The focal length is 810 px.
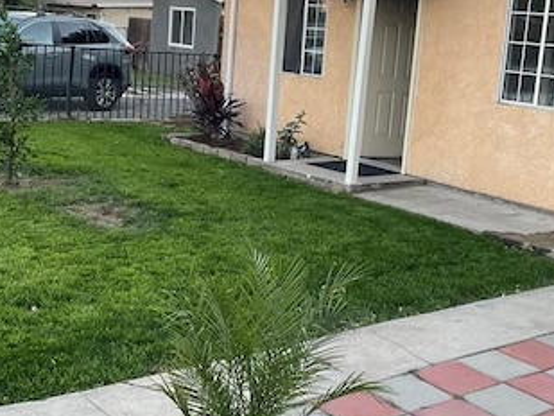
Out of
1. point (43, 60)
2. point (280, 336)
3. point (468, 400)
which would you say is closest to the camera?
point (280, 336)

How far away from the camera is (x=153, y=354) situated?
13.7 feet

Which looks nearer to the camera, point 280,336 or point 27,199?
point 280,336

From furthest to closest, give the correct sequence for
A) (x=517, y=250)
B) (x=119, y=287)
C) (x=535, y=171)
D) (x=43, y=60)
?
(x=43, y=60)
(x=535, y=171)
(x=517, y=250)
(x=119, y=287)

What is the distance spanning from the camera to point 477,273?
5881 millimetres

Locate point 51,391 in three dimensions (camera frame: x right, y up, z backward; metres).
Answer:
(-1.00, -0.81, -3.71)

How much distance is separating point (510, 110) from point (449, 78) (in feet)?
2.99

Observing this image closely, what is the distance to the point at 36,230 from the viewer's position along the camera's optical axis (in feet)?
20.7

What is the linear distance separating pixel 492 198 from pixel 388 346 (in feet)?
14.5

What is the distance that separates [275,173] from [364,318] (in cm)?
473

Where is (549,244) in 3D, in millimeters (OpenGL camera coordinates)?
(2300, -311, -6705)

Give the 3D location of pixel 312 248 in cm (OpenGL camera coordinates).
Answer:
(28, -31, -625)

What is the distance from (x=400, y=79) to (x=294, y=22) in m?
1.75

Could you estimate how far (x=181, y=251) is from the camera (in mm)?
5935

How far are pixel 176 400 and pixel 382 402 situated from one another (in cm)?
129

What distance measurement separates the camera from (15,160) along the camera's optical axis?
26.5 feet

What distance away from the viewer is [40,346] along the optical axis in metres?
4.15

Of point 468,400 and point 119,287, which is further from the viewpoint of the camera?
point 119,287

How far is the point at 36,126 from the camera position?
11.5m

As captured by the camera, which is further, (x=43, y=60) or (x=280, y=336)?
(x=43, y=60)

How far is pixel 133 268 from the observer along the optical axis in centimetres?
551

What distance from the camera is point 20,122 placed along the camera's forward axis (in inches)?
319

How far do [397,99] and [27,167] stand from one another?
4.50 metres
